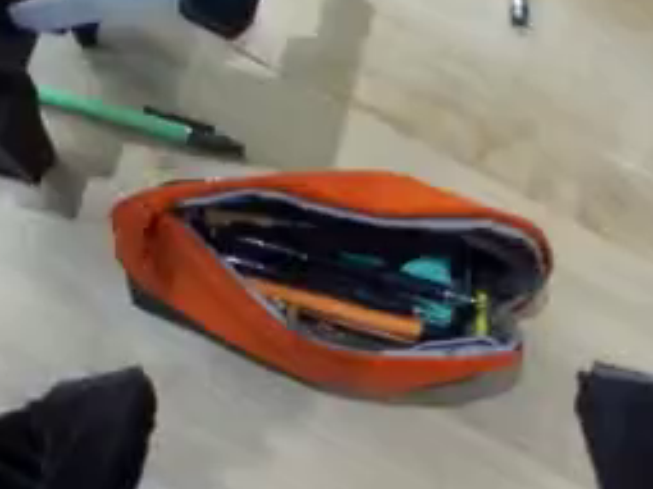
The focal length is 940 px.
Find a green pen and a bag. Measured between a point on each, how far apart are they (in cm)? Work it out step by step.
Green pen: pixel (180, 131), depth ≈ 54.6 cm
Bag: pixel (362, 277), depth ≈ 50.5 cm
Difference in the image plane ≈ 13.7 cm
Depth difference = 54.6 - 50.5 = 4.1 cm
Straight-line distance = √(difference in the image plane² + depth difference²) = √(13.7² + 4.1²) = 14.3 cm
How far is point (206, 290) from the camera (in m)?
0.47
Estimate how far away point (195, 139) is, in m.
0.55
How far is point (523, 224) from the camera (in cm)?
45.0
